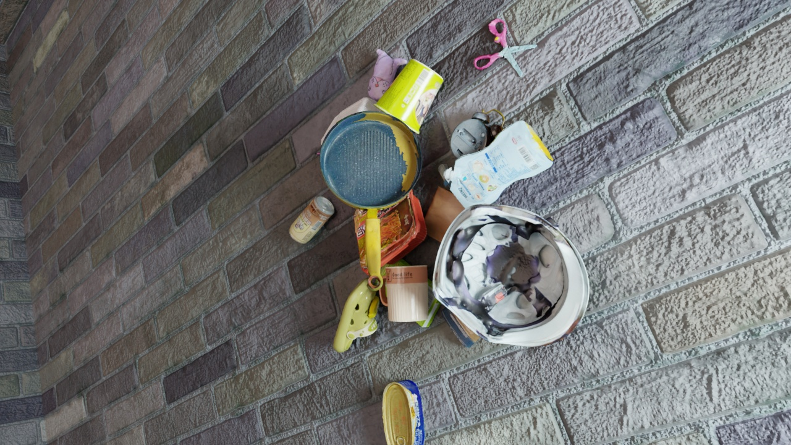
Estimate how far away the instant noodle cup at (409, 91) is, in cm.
116.6
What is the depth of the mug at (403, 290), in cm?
112.3
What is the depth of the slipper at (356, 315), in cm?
122.7
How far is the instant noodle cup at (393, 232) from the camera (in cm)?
116.4
